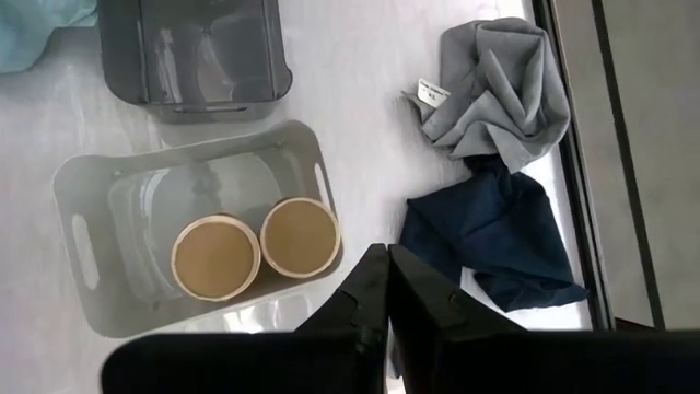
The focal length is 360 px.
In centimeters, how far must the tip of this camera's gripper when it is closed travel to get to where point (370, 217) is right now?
28.8

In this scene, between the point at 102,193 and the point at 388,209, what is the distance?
0.28 m

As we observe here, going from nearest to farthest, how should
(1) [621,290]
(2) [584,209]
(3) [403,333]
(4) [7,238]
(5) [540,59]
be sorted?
(3) [403,333], (4) [7,238], (5) [540,59], (2) [584,209], (1) [621,290]

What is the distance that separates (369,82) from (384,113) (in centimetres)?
3.9

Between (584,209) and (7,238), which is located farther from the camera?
(584,209)

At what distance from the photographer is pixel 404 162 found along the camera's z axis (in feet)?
1.35

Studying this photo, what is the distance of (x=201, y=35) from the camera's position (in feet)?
1.17

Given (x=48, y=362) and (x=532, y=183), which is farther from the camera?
(x=532, y=183)

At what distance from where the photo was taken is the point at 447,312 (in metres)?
0.06

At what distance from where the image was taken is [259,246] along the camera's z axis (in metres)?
0.25

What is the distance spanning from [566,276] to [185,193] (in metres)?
0.40

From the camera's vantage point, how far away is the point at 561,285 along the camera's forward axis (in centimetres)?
38.4

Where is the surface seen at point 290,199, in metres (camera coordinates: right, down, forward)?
(-0.047, 0.001, 0.261)

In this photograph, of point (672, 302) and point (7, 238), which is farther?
point (672, 302)

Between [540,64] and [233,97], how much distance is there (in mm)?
335

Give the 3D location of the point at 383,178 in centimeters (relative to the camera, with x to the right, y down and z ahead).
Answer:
(3.3, -2.2, 40.4)

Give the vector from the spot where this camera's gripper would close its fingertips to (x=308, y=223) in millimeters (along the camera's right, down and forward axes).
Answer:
(-44, 0, 153)

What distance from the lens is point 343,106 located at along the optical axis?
1.304ft

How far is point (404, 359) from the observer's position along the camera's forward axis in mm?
83

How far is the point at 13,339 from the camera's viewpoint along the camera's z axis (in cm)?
29.8

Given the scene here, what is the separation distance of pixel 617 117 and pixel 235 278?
1.98m

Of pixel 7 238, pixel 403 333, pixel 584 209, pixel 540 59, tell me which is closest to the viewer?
pixel 403 333

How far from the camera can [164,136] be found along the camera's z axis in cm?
34.3

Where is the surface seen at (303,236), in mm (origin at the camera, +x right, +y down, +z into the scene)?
(-37, 28, 260)

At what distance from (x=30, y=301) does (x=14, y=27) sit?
23.5 centimetres

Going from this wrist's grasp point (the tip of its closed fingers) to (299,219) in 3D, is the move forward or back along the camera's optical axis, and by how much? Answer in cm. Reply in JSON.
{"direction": "forward", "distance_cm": 15.2}

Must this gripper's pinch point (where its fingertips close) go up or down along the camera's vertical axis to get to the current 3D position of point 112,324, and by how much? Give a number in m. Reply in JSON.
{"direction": "down", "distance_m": 0.076}
